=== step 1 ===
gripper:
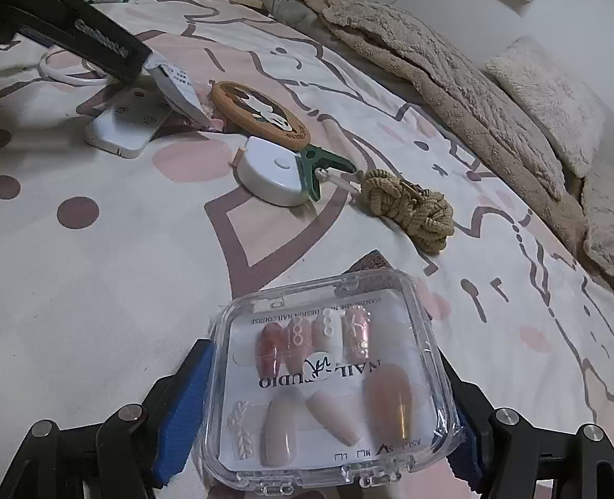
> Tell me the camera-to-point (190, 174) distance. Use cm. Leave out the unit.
17.5
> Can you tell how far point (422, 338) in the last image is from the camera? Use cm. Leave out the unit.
9.9
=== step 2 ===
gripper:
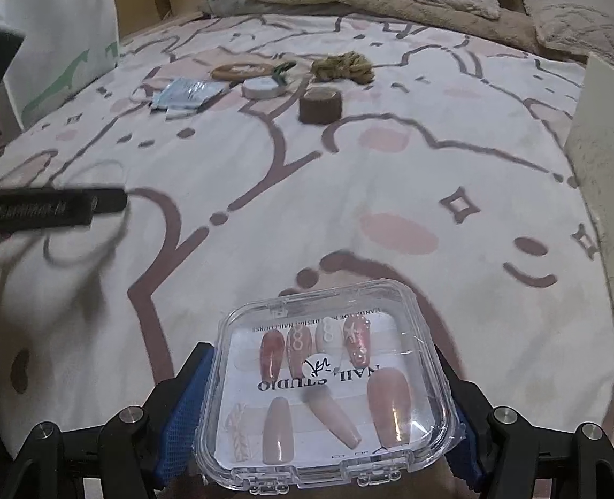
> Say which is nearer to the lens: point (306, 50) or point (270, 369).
point (270, 369)
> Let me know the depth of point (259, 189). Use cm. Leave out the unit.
22.9
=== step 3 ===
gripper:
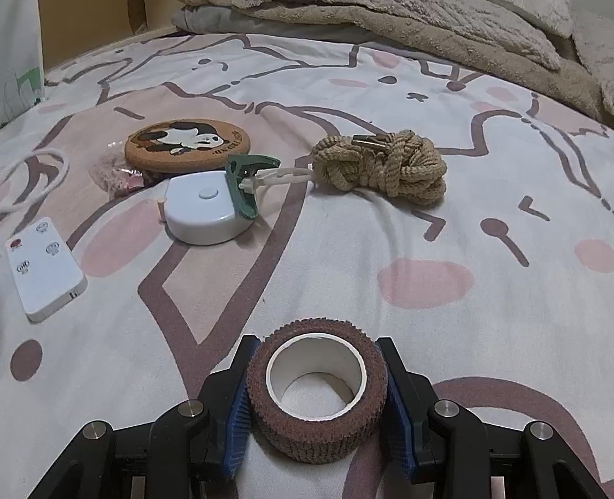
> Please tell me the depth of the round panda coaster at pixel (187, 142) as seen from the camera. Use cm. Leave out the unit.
22.0
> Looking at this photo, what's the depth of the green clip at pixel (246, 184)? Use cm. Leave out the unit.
15.8
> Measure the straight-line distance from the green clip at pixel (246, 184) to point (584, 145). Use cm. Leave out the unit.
36.7
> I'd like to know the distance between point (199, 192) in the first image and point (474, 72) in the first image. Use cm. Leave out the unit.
73.0
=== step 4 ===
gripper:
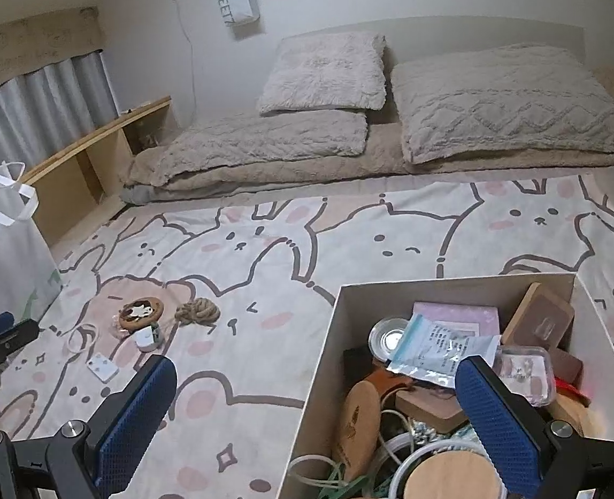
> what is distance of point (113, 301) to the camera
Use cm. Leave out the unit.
62.2
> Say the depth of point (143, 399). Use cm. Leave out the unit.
8.0
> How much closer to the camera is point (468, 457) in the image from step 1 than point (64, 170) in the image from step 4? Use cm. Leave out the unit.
94.8
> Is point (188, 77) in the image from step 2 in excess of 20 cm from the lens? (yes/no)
Yes
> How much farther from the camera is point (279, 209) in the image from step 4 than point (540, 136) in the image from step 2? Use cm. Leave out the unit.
49.0
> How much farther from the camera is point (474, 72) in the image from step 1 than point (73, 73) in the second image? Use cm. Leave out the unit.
20.3
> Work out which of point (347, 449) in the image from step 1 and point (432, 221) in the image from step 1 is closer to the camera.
point (347, 449) in the image from step 1
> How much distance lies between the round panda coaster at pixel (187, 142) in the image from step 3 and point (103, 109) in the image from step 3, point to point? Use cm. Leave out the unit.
17.1
